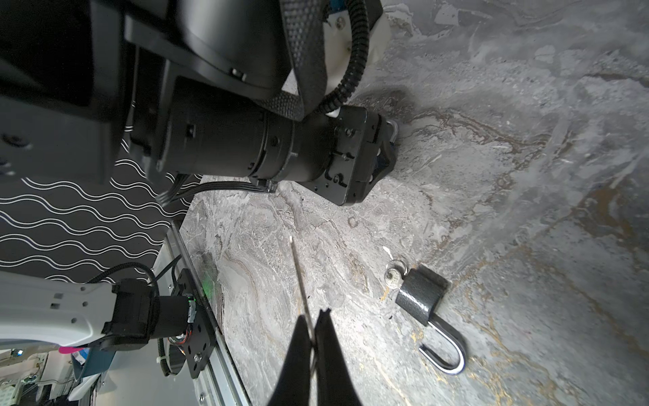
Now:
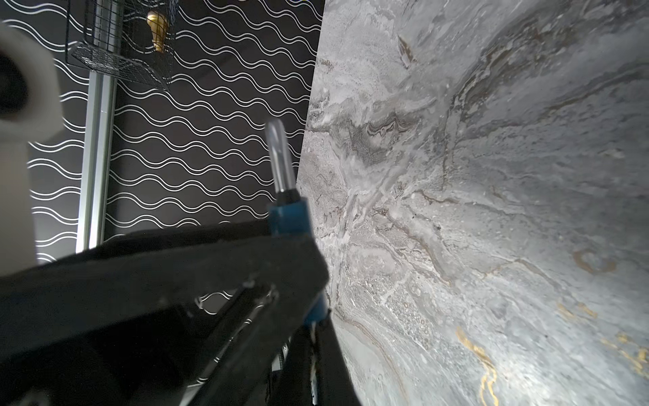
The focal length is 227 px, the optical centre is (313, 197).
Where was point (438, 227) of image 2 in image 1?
[302, 199]
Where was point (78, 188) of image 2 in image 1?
out of view
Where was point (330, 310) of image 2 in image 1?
[219, 253]
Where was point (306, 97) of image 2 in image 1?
hidden
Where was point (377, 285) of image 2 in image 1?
[258, 234]
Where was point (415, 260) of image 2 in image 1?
[285, 217]
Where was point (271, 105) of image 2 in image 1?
hidden
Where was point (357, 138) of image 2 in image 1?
hidden
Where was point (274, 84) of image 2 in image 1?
hidden
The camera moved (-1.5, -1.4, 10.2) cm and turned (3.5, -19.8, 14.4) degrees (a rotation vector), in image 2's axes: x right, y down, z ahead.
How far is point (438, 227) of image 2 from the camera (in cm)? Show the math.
In image 1: (302, 199)
Lens distortion: small
Without the rotation = (302, 199) rotated by (-3.5, 19.8, -14.4) degrees = (384, 206)
Shift in x = 384 − 438 = -54 px
Pixels from centre = 384 − 313 = 71 px
Depth = (focal length × move right − pixels from centre × move ahead) ÷ shift = (227 × (-1.5) − 71 × 10.2) ÷ (-54) = (-340.5 − 724.2) ÷ (-54) = -1064.7 ÷ (-54) = 19.7 cm
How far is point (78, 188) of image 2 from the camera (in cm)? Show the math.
In image 1: out of view, so can't triangulate
Estimated depth ≈ 42.7 cm
